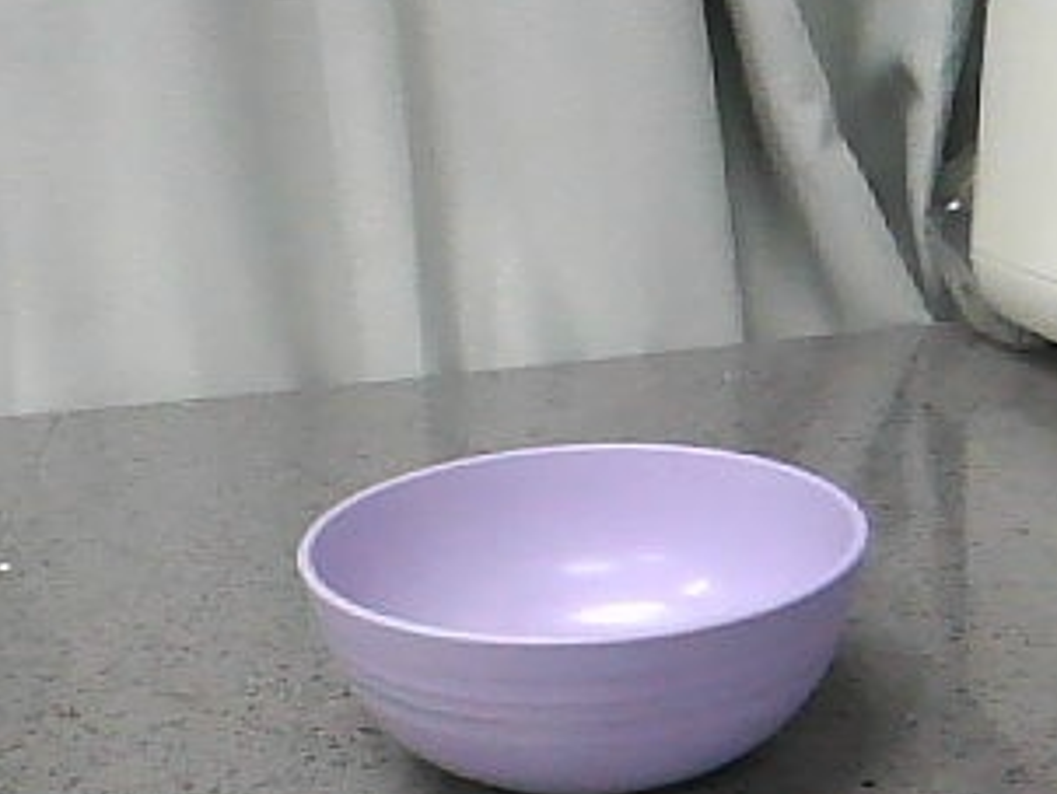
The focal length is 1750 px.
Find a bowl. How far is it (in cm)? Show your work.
Location: (523, 683)
Endpoints: (320, 620), (845, 620)
Apparent span = 845 - 320 = 525 px
Physical span ≈ 11.6 cm
Distance from the camera = focal length · physical span / apparent span = 1750 · 11.6 / 525 = 38.7 cm
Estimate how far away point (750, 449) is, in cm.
66.4
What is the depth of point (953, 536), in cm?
56.1
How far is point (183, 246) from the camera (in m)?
0.789
